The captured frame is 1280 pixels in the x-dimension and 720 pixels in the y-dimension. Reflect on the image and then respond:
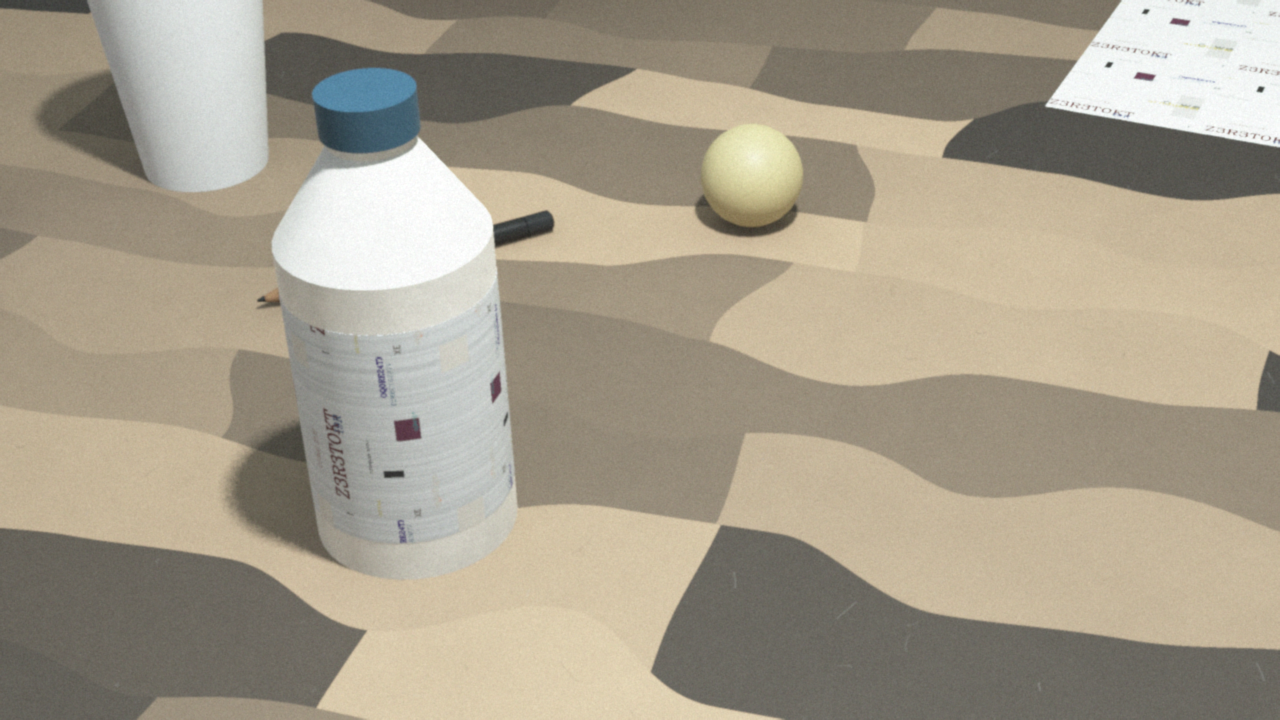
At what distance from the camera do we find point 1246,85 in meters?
0.865

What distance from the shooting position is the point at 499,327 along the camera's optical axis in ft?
1.848

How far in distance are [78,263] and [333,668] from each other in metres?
0.288

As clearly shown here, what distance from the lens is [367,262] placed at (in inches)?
20.51

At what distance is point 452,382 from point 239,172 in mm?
306

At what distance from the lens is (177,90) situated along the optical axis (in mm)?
776

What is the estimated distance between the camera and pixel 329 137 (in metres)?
0.518

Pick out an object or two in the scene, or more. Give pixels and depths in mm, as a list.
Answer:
- ball (751, 175): 738 mm

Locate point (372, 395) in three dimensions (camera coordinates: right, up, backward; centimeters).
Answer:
(-8.0, -1.1, -54.1)

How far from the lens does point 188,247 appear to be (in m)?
0.767

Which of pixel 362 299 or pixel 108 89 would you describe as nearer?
pixel 362 299

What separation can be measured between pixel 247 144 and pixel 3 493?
0.773 ft

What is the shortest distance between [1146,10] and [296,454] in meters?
0.537

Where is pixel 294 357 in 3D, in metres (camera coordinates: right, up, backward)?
(-0.106, 0.001, -0.553)

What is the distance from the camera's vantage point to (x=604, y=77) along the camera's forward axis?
897mm

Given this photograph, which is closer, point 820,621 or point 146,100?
point 820,621

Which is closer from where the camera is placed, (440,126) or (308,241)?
(308,241)

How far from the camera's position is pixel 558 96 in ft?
2.890
